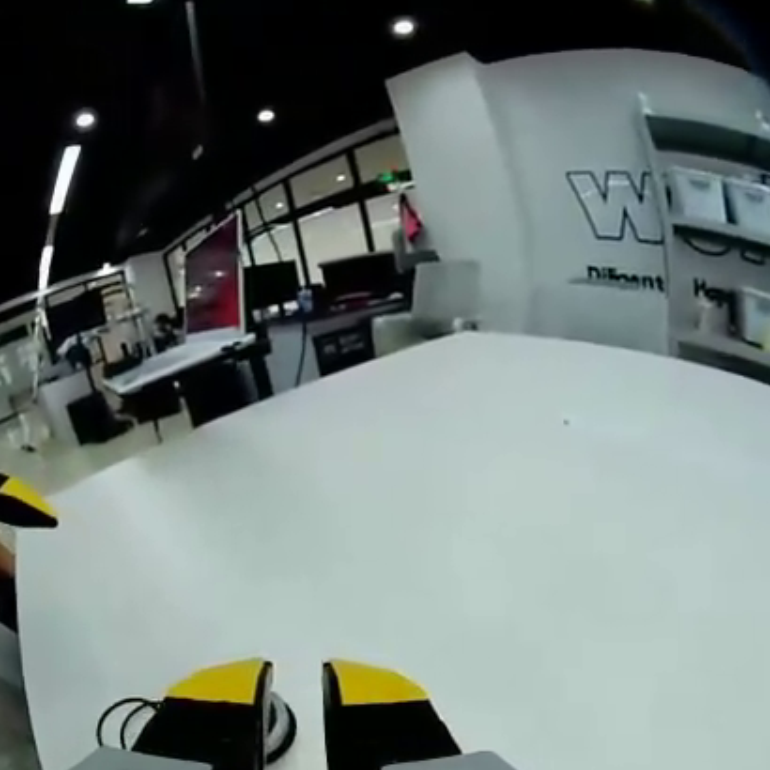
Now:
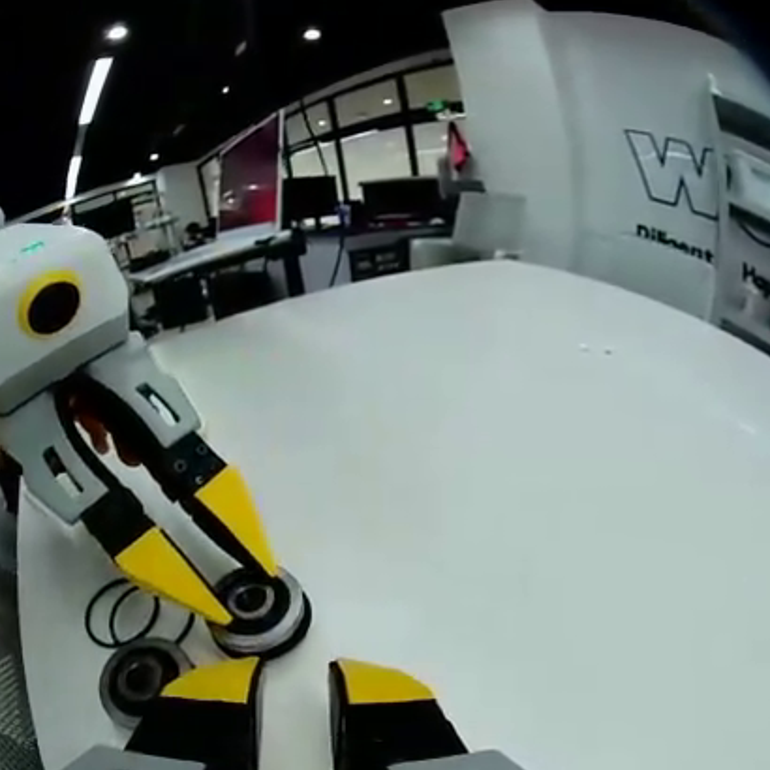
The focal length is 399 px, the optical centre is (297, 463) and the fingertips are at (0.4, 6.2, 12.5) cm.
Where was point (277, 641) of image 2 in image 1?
[269, 749]
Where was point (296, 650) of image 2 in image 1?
[285, 755]
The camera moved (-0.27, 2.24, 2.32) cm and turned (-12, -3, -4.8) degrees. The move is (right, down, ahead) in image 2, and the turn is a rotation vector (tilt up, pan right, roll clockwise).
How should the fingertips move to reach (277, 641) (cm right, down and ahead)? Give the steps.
Match in image 1: (269, 749)
Lens distortion: too large to triangulate
Depth by eye: about 14.1 cm
Right of the camera: about -0.8 cm
Down from the camera: about 6.8 cm
From the fingertips = (right, down, depth) - fingertips = (-0.8, 6.8, 14.1) - (0.4, 6.2, 12.5) = (-1.2, 0.6, 1.6) cm
Between the fingers? no
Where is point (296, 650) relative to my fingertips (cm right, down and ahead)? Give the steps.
Match in image 1: (285, 755)
Lens distortion: too large to triangulate
Depth by eye: about 15.3 cm
Right of the camera: about 0.0 cm
Down from the camera: about 7.8 cm
From the fingertips = (right, down, depth) - fingertips = (0.0, 7.8, 15.3) - (0.4, 6.2, 12.5) = (-0.4, 1.6, 2.8) cm
Between the fingers? no
